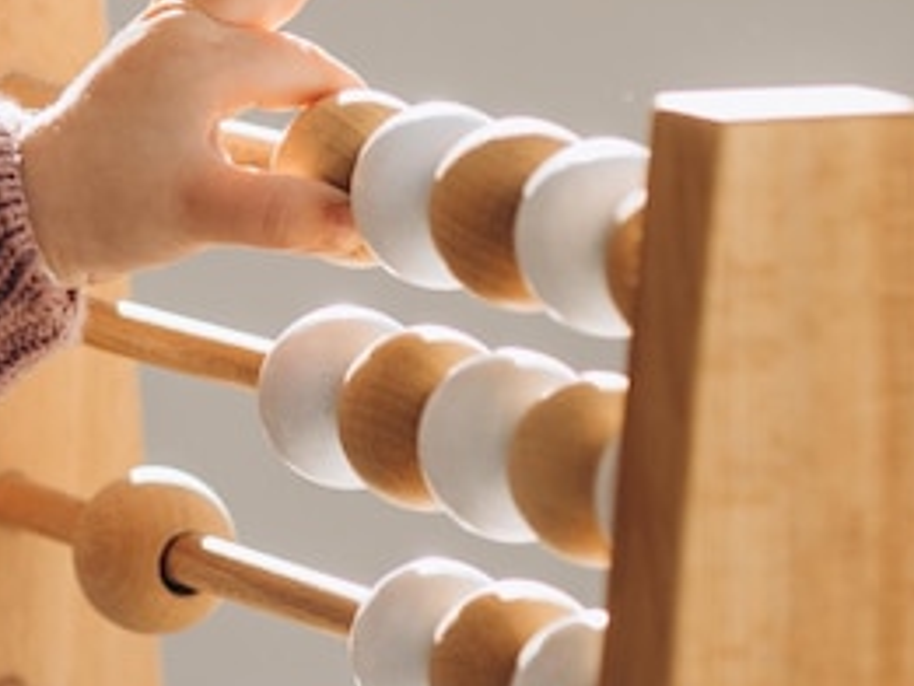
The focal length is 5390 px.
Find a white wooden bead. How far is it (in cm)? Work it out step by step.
Pixel: (579, 229)
Edge pixels: (565, 323), (593, 138)
Size in the image = sqrt((593 - 565)^2 + (323 - 138)^2) = 187 px
Physical size ≈ 3.5 cm
Distance from the camera = focal length * physical size / size in the image = 5390 * 3.5 / 187 = 100.9 cm
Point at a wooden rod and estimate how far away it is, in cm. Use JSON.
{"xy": [197, 561], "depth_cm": 121.2}
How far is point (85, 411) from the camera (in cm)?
126.3
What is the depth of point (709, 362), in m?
0.966
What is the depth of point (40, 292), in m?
1.135
